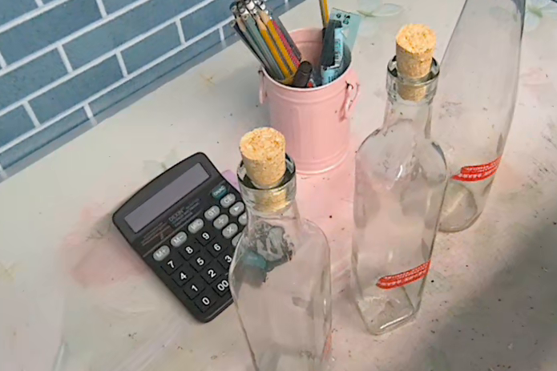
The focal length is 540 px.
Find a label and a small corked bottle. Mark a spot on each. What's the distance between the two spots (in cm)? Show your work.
Label: pixel (413, 274), depth ≈ 44.0 cm
Small corked bottle: pixel (280, 267), depth ≈ 31.3 cm
Difference across the image ≈ 10.1 cm
Depth difference = 44.0 − 31.3 = 12.7 cm
Total distance = √(difference across the image² + depth difference²) = √(10.1² + 12.7²) = 16.2 cm
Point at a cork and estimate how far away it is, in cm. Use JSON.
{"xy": [264, 147], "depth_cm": 26.5}
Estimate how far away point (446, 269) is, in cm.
53.6
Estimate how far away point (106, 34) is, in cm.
64.6
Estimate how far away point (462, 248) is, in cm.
55.0
